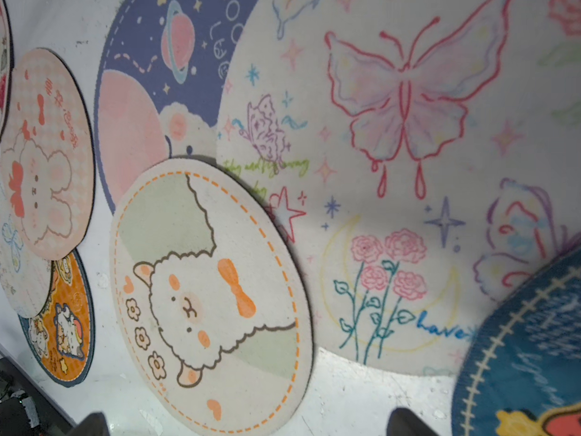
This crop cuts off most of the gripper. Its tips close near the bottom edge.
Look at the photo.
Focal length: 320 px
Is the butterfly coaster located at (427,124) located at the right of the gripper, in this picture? Yes
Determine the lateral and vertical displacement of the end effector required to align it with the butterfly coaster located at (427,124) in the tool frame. Shift 7.2 cm to the right and 7.3 cm up.
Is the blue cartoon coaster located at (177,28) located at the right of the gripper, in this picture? No
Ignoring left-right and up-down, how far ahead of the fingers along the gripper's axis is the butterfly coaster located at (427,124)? It's 7.2 cm.
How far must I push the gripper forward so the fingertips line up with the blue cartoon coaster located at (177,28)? It's 16.2 cm.
